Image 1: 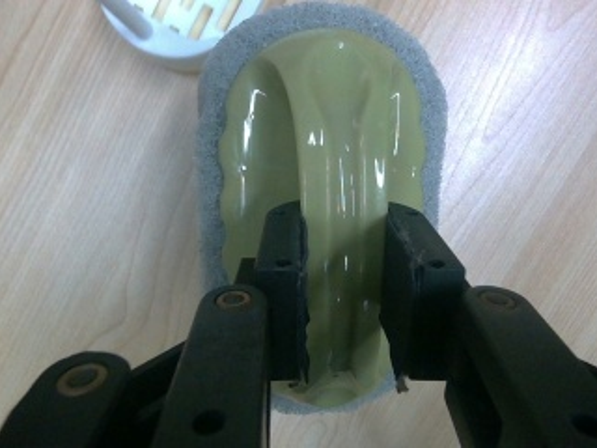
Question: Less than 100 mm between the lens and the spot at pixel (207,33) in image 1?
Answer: No

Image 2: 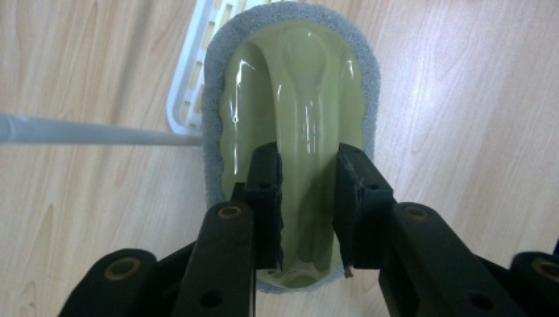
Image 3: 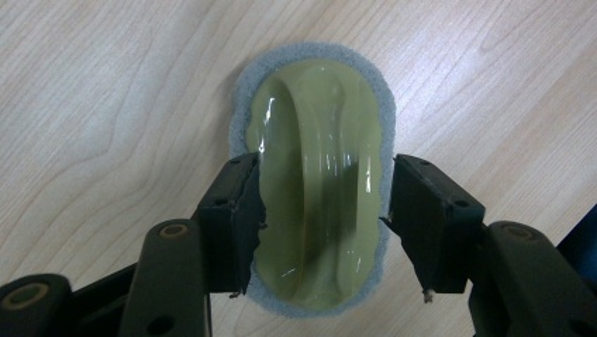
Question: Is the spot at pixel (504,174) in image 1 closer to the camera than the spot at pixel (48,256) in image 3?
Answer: No

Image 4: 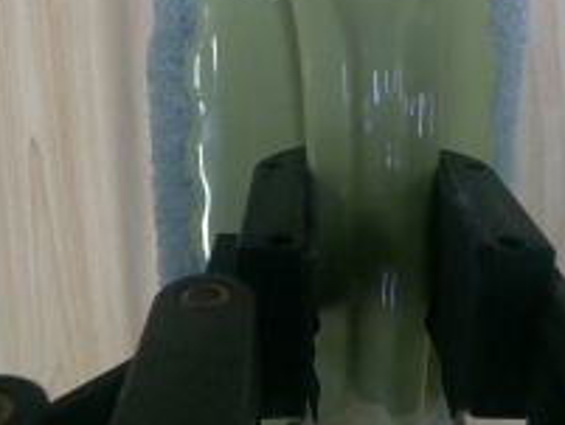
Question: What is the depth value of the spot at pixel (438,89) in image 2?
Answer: 220 mm

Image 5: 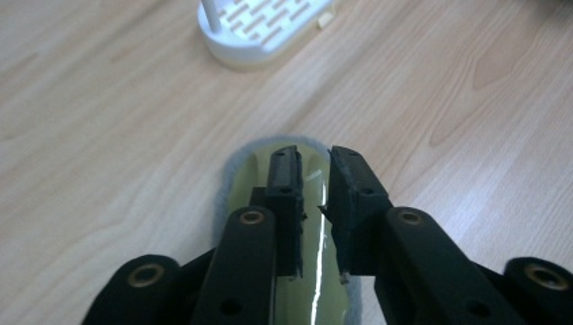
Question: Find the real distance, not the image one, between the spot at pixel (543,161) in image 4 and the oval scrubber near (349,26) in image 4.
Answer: 101 mm

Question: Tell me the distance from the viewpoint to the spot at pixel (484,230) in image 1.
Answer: 206 mm

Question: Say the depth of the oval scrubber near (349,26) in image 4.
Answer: 94 mm

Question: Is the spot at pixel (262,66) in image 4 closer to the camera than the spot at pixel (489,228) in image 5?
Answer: Yes

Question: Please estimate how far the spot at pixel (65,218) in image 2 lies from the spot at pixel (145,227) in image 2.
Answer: 74 mm

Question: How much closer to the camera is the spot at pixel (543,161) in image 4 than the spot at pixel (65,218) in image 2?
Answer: 78 mm

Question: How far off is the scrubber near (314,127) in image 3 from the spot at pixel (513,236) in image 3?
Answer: 72 mm

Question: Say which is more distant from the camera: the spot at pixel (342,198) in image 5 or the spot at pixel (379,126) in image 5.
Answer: The spot at pixel (379,126) in image 5

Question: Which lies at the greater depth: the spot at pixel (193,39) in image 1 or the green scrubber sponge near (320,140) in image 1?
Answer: The spot at pixel (193,39) in image 1

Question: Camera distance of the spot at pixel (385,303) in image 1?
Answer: 96 mm

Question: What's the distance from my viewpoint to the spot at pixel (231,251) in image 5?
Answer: 62 mm

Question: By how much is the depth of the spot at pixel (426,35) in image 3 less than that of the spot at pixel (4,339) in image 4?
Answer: 98 mm

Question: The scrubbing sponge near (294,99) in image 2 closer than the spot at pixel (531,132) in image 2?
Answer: Yes

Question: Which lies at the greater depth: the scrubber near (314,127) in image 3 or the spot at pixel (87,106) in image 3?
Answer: The spot at pixel (87,106) in image 3

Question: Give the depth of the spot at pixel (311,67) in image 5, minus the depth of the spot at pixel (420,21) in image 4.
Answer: 126 mm

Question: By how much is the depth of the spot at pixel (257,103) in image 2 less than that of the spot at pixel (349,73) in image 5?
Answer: 106 mm

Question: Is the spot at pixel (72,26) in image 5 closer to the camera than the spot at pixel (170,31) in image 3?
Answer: No

